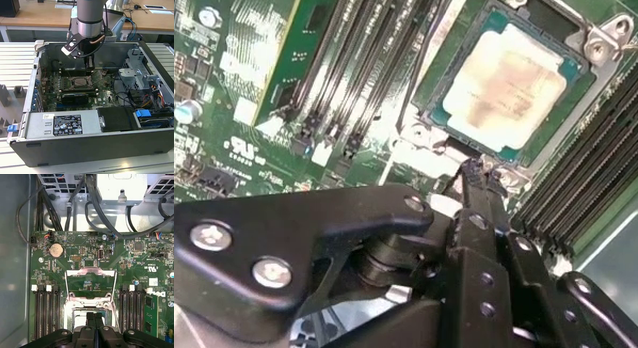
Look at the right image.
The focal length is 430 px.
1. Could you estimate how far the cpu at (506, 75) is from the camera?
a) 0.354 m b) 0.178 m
b
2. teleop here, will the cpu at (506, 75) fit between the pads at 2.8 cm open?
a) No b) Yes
a
